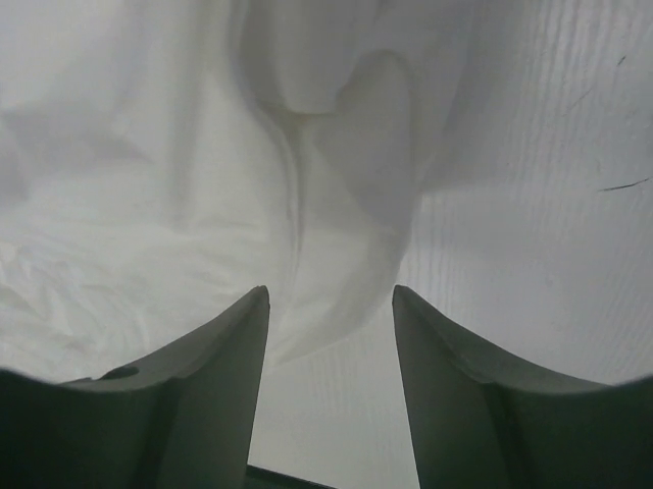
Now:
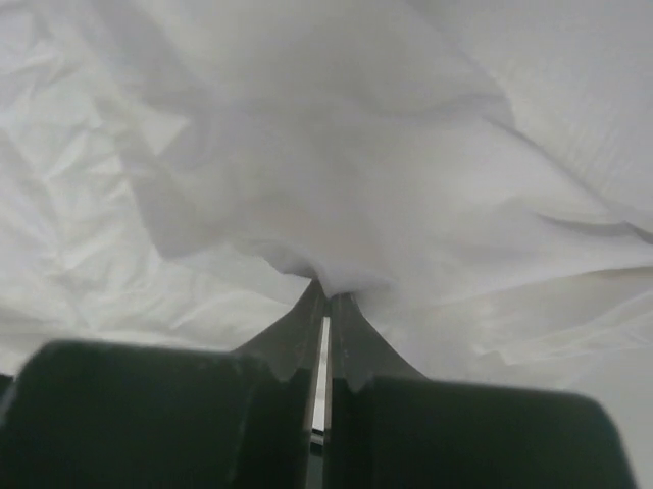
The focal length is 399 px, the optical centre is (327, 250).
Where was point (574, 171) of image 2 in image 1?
hidden
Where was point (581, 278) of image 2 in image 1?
hidden
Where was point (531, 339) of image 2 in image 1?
hidden
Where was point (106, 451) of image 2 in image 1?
on the gripper
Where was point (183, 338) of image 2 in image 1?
hidden
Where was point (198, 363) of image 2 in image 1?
on the gripper
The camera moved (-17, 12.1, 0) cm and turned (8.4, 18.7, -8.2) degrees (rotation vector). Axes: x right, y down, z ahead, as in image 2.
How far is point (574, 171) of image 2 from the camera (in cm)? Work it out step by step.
Same point in image 1: hidden, so can't triangulate
Depth ≈ 22.0 cm
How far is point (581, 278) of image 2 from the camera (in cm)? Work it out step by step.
Same point in image 1: hidden, so can't triangulate
Depth ≈ 25.4 cm
